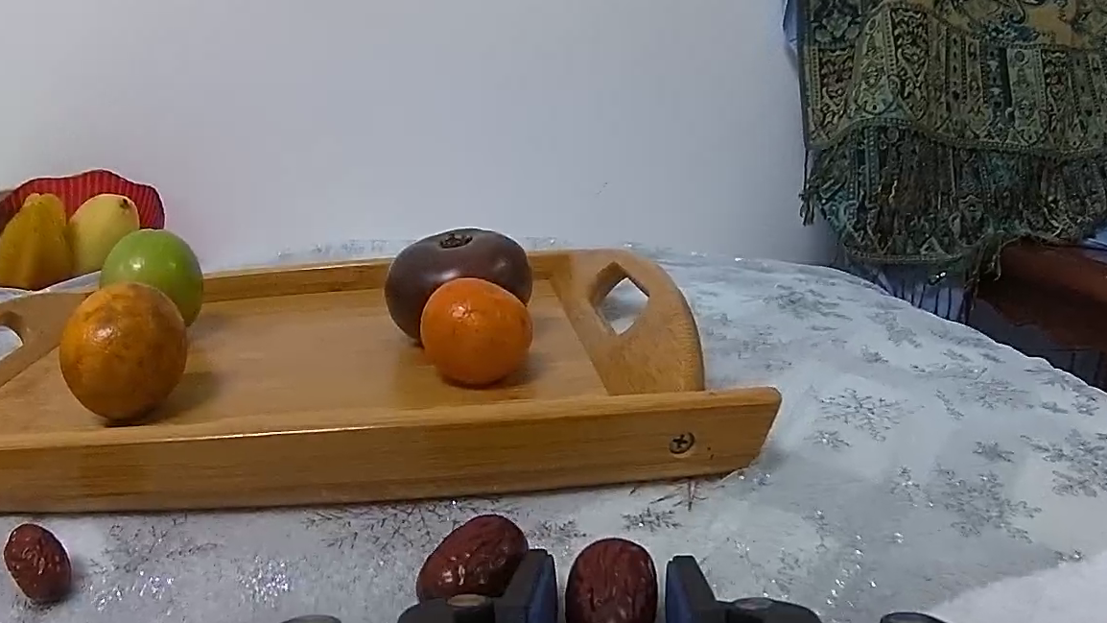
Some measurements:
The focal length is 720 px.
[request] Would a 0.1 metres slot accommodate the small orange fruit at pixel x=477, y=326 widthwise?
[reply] Yep
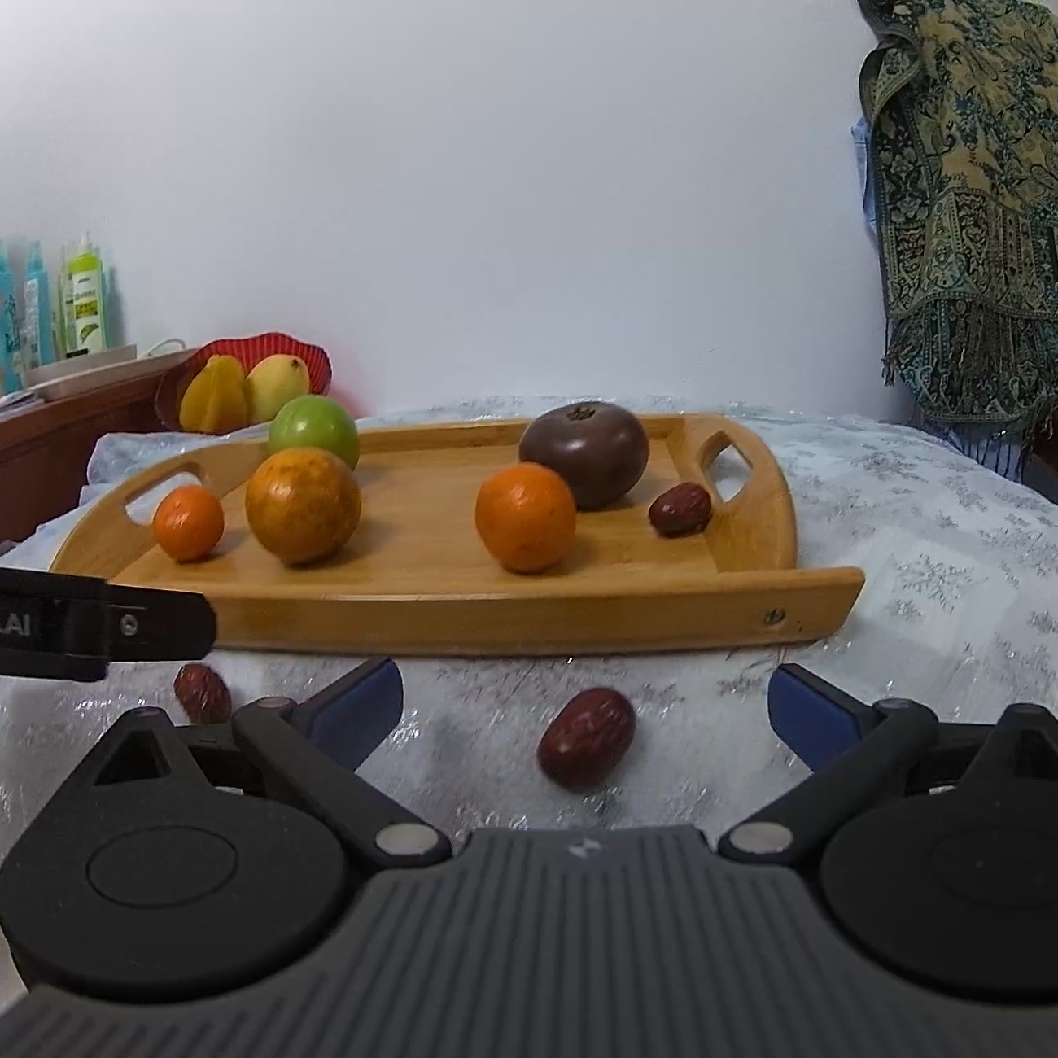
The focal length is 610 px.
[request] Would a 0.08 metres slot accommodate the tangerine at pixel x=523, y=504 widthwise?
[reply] Yep
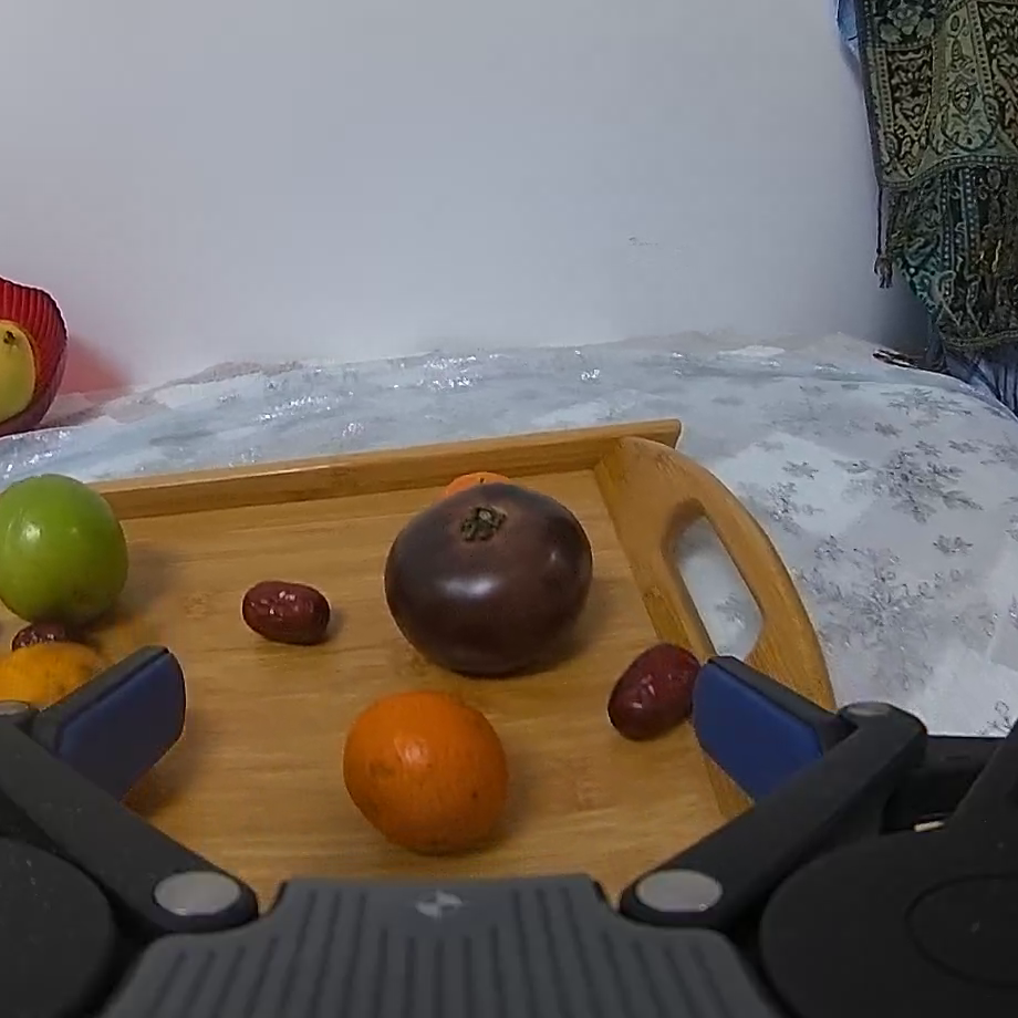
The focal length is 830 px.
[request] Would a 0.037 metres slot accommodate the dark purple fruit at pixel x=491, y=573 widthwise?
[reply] Nope
